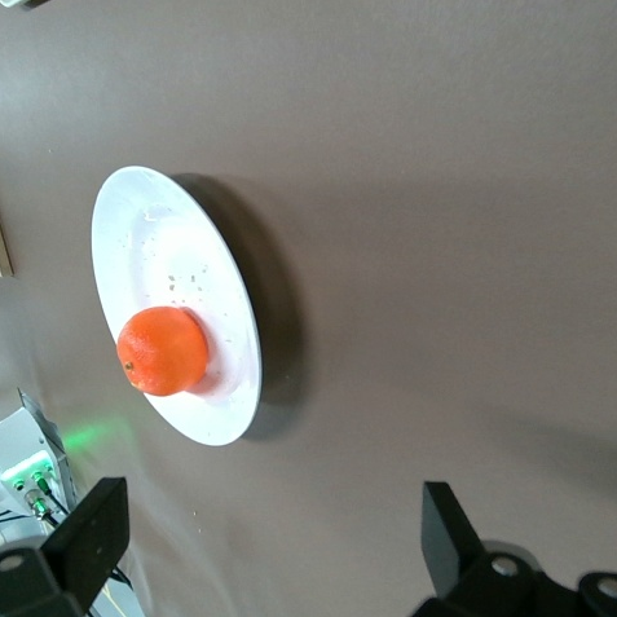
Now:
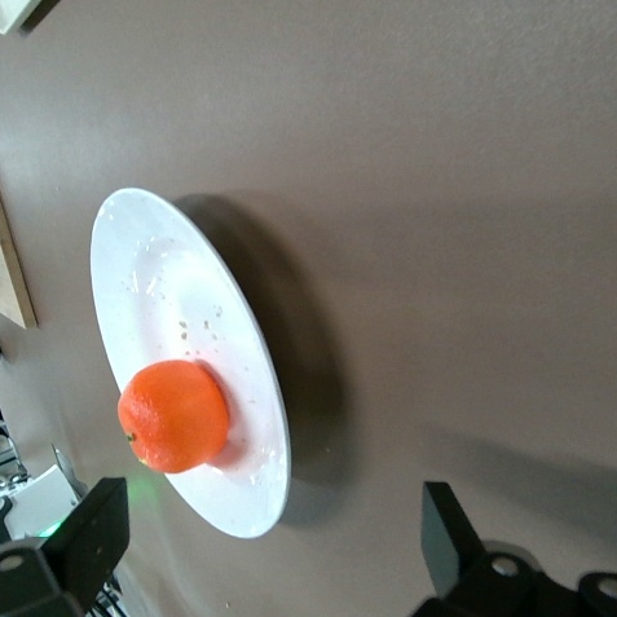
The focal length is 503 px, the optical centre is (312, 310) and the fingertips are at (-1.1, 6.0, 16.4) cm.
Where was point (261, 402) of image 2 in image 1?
[236, 341]
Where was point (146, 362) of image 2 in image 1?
[139, 308]
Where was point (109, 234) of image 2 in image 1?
[112, 200]
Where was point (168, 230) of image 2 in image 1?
[168, 201]
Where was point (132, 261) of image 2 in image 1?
[129, 224]
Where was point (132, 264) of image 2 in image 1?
[129, 226]
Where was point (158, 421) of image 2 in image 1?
[154, 353]
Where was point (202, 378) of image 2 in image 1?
[188, 321]
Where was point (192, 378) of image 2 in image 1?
[180, 321]
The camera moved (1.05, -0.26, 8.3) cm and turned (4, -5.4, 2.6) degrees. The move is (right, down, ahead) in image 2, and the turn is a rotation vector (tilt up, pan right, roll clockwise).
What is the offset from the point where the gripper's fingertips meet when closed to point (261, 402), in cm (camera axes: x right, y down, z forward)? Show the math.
In image 1: (236, 341)
Lens distortion: small
Without the rotation = (236, 341) rotated by (-4, 5.4, -2.6) degrees = (286, 378)
Parallax in x = 286 − 261 = 25 px
Pixels from centre = 286 − 312 = -26 px
Depth = (focal length × move right − pixels from centre × move ahead) / parallax = (503 × 1.05 − (-26) × 8.3) / 25 = (528.15 − (-215.8)) / 25 = 743.95 / 25 = 29.8 cm
Right of the camera = (x − centre x) × depth / focal length = (261 − 312) × 29.8 / 503 = -3.0 cm
Down from the camera = (y − centre y) × depth / focal length = (402 − 310) × 29.8 / 503 = 5.5 cm
From the fingertips = (right, down, depth) − fingertips = (-3.0, 5.5, 29.8) − (-1.1, 6.0, 16.4) = (-1.9, -0.5, 13.4) cm
Between the fingers? no
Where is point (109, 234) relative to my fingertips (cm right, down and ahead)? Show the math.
In image 1: (112, 200)
Lens distortion: small
Without the rotation = (112, 200) rotated by (-4, 5.4, -2.6) degrees = (163, 247)
Parallax in x = 163 − 109 = 54 px
Pixels from centre = 163 − 312 = -149 px
Depth = (focal length × move right − pixels from centre × move ahead) / parallax = (503 × 1.05 − (-149) × 8.3) / 54 = (528.15 − (-1236.7)) / 54 = 1764.85 / 54 = 32.7 cm
Right of the camera ≈ -13.4 cm
Down from the camera ≈ -5.0 cm
From the fingertips = (right, down, depth) − fingertips = (-13.4, -5.0, 32.7) − (-1.1, 6.0, 16.4) = (-12.3, -11.0, 16.3) cm
Between the fingers? no
